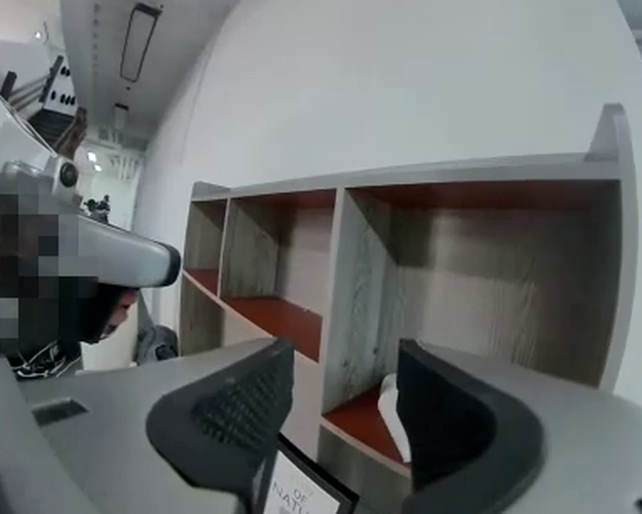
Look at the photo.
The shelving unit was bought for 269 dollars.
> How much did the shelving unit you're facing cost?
269 dollars
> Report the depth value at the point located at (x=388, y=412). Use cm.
26.9 cm
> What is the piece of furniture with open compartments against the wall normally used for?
It is used for storing or displaying things.
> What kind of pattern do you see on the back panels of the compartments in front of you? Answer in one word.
Woodgrain
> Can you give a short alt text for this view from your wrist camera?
Gripper facing a shelving unit by a white wall
